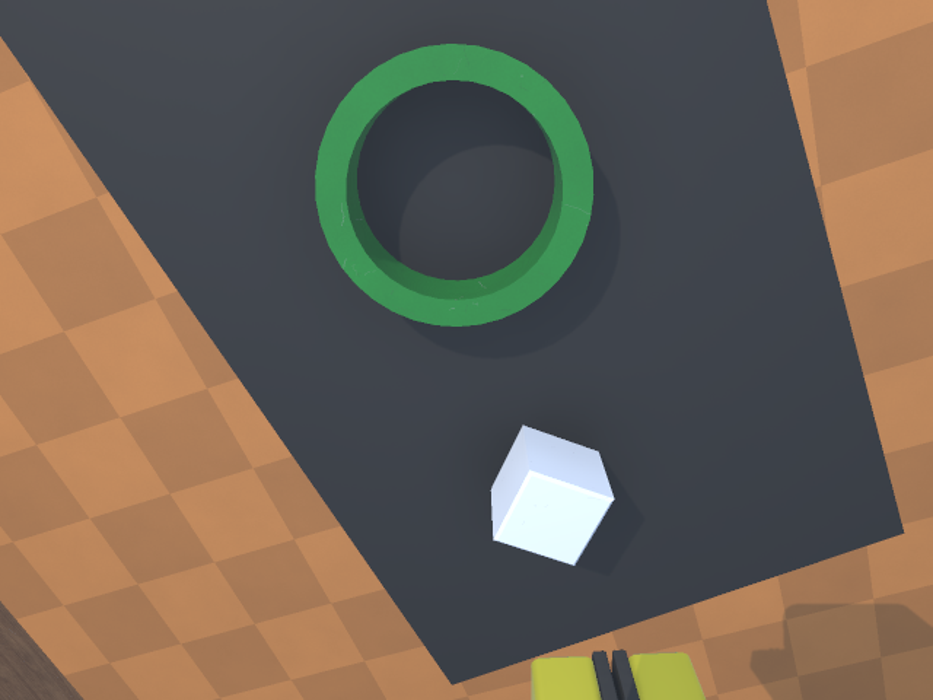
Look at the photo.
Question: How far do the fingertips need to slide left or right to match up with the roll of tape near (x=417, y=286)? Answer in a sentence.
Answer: It comes to 38 millimeters left.

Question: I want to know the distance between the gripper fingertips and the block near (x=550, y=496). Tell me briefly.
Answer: About 172 millimeters from the block near (x=550, y=496).

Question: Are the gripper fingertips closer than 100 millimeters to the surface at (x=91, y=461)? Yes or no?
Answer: no

